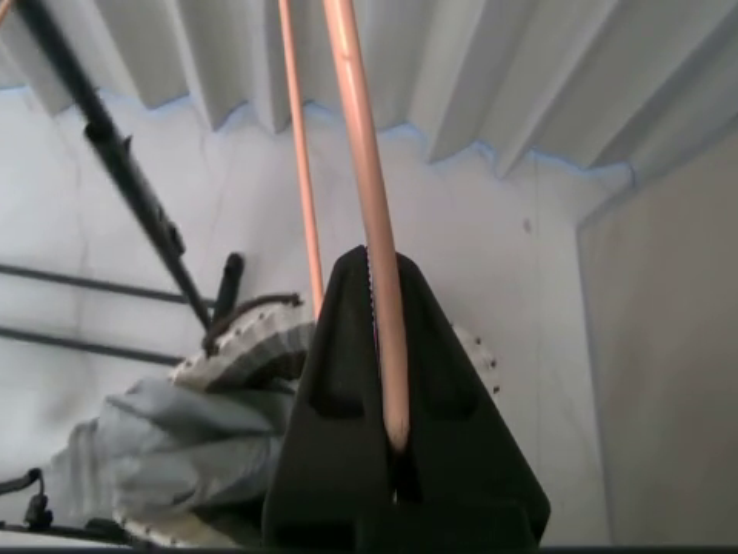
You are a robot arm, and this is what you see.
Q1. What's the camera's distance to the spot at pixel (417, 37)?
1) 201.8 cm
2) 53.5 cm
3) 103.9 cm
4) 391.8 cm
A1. 3) 103.9 cm

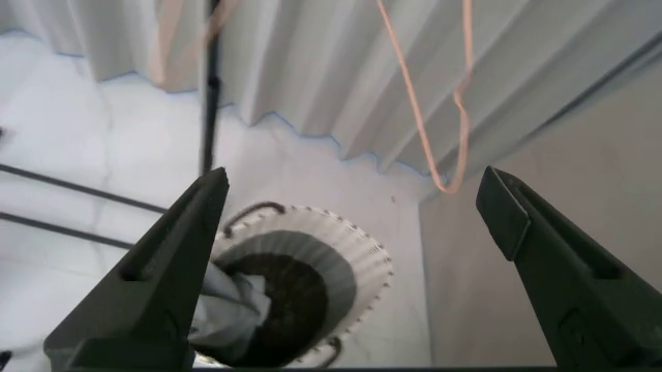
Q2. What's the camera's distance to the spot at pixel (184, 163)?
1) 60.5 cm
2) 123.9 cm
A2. 2) 123.9 cm

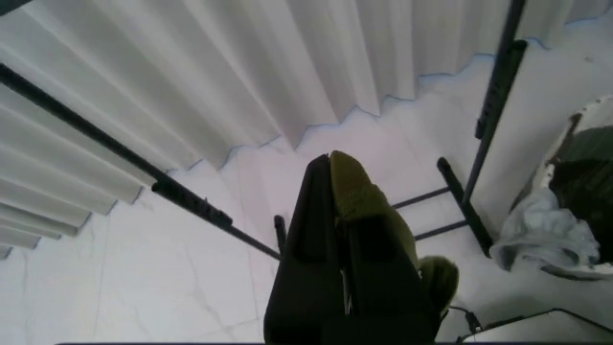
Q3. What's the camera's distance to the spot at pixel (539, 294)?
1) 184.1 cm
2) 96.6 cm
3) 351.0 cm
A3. 2) 96.6 cm

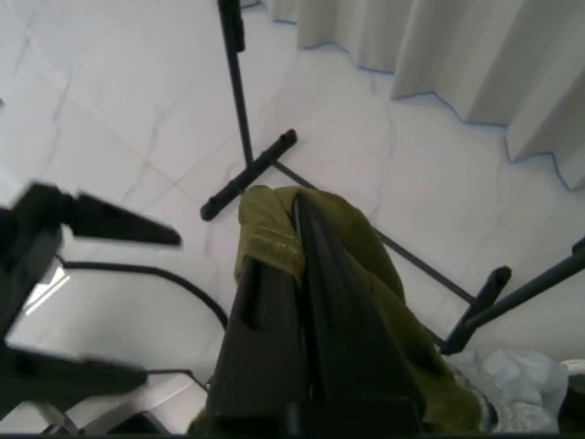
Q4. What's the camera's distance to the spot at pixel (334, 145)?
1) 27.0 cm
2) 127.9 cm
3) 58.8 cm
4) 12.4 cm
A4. 2) 127.9 cm

